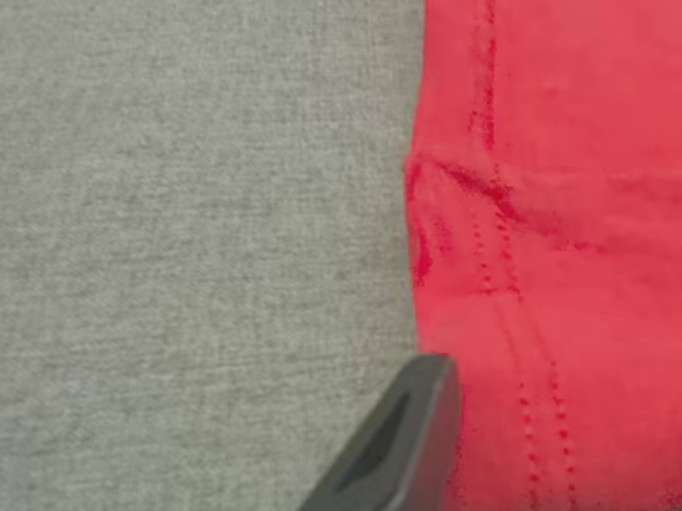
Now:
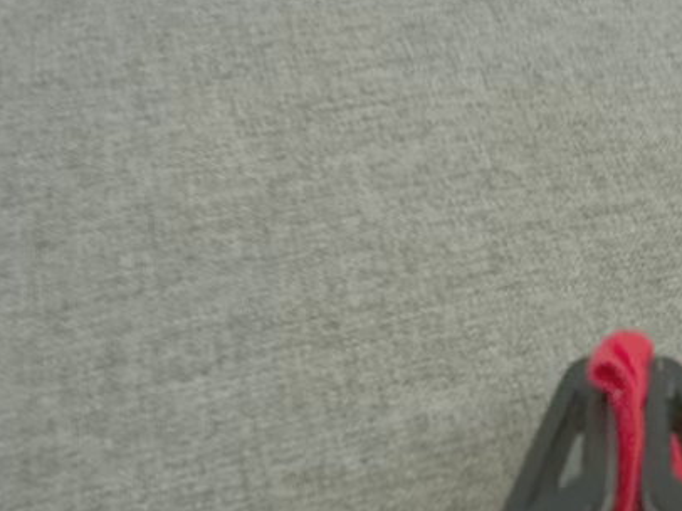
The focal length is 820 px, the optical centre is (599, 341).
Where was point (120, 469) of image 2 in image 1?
[250, 7]
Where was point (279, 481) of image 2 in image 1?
[330, 19]
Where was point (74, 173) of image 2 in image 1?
out of view
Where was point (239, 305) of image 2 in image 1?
out of view
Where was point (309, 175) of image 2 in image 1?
out of view
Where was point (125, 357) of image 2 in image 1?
out of view
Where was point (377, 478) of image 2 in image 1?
[382, 24]
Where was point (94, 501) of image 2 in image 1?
[234, 14]
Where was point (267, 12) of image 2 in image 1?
out of view
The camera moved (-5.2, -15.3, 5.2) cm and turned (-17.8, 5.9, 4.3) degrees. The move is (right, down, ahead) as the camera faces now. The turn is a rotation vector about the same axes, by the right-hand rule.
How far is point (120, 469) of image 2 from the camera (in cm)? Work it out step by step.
Same point in image 1: (250, 7)
Lens distortion: small
With the camera's turn undone = (250, 7) rotated by (17.8, -5.9, -4.3) degrees = (14, -339)
Disparity in y = -339 - 469 = -808 px
Pixels from centre = -339 - 341 = -680 px
Depth = (focal length * move down - pixels from centre * move ahead) / disparity = (820 * (-15.3) - (-680) * 5.2) / (-808) = (-12546 - (-3536)) / (-808) = -9010 / (-808) = 11.2 cm
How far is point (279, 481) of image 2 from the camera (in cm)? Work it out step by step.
Same point in image 1: (330, 19)
Lens distortion: small
With the camera's turn undone = (330, 19) rotated by (17.8, -5.9, -4.3) degrees = (125, -323)
Disparity in y = -323 - 481 = -804 px
Pixels from centre = -323 - 341 = -664 px
Depth = (focal length * move down - pixels from centre * move ahead) / disparity = (820 * (-15.3) - (-664) * 5.2) / (-804) = (-12546 - (-3452.8)) / (-804) = -9093.2 / (-804) = 11.3 cm
